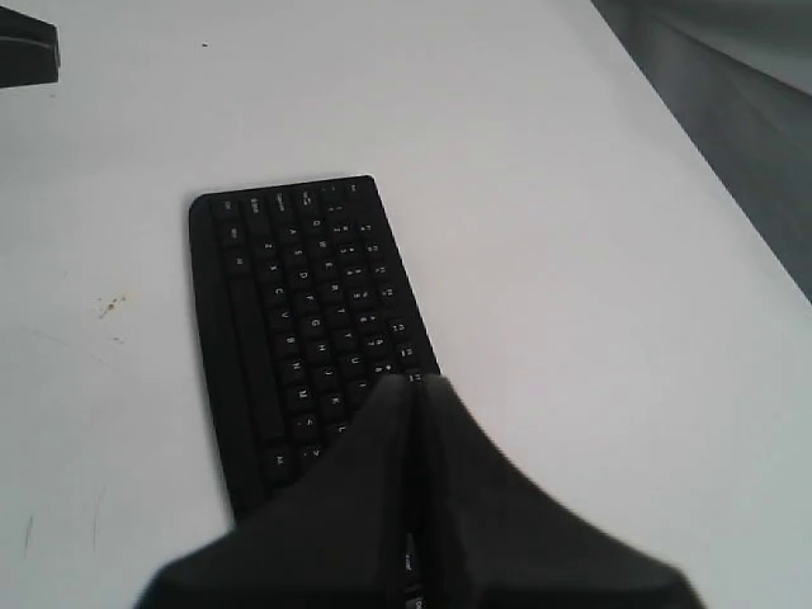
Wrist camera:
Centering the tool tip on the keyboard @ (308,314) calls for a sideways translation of 6.4 cm to the left.
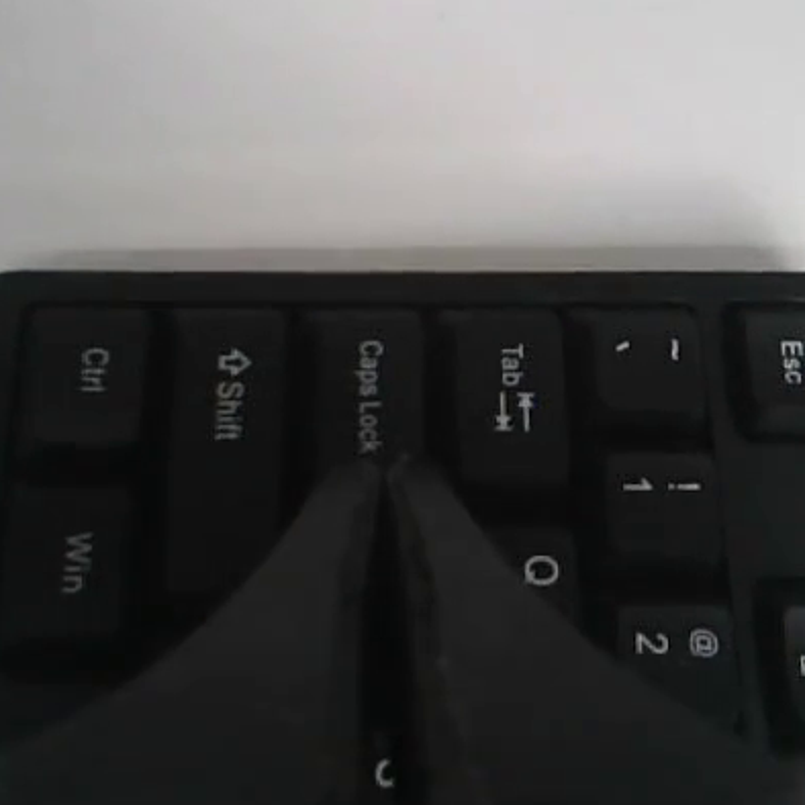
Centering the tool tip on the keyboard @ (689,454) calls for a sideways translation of 4.2 cm to the right.
